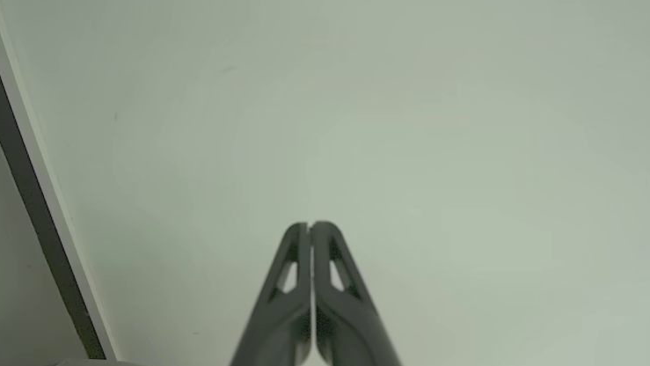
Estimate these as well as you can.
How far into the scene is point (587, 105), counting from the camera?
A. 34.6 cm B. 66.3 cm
B.
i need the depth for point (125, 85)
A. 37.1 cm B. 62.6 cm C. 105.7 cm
B.
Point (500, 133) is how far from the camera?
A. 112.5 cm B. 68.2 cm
B.
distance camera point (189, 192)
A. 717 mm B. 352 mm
A.
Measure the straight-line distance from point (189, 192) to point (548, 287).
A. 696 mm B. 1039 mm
A.
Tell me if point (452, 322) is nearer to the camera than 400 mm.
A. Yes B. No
B.
